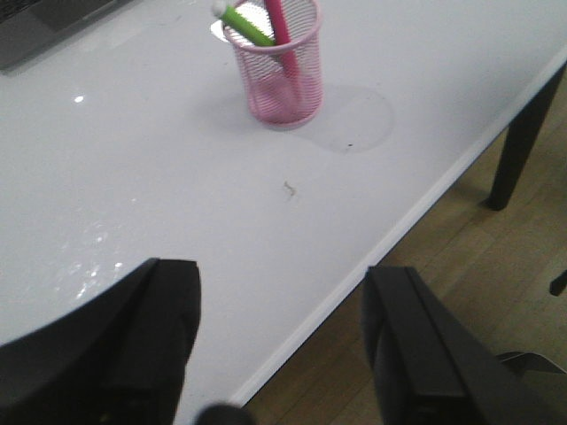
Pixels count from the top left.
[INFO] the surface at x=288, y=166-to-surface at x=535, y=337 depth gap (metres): 0.611
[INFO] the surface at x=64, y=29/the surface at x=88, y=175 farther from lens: surface at x=64, y=29
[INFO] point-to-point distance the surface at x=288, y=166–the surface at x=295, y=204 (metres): 0.044
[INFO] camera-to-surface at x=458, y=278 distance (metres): 1.118
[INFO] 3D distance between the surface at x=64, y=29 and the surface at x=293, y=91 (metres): 0.344
